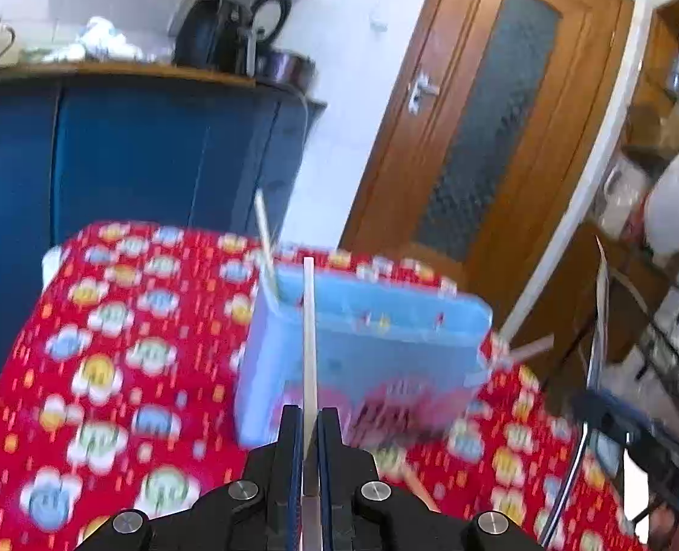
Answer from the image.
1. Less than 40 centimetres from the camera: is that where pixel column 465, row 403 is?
Yes.
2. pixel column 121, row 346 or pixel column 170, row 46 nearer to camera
Pixel column 121, row 346.
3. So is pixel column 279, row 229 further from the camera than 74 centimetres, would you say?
Yes.
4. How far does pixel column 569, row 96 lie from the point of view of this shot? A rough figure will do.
122 centimetres.
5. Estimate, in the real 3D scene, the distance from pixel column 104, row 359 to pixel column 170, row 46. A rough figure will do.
139 centimetres.
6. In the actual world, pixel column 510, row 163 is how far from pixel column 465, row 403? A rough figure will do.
141 centimetres.
